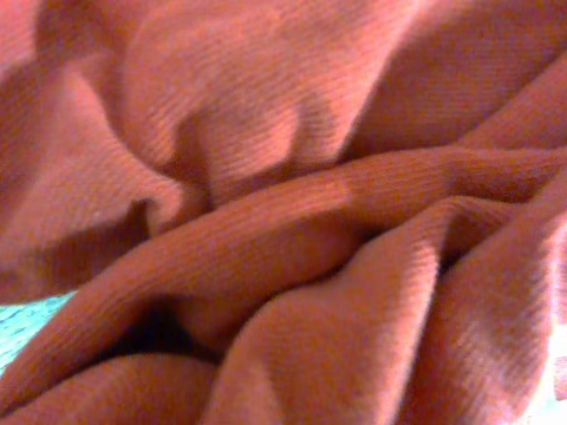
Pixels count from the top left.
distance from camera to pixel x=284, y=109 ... 66 millimetres
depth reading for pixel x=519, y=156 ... 70 millimetres
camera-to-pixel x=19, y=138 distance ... 65 millimetres
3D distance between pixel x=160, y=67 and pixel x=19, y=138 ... 28 millimetres
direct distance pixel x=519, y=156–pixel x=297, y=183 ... 40 millimetres
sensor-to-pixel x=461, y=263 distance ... 64 millimetres
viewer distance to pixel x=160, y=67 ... 64 millimetres
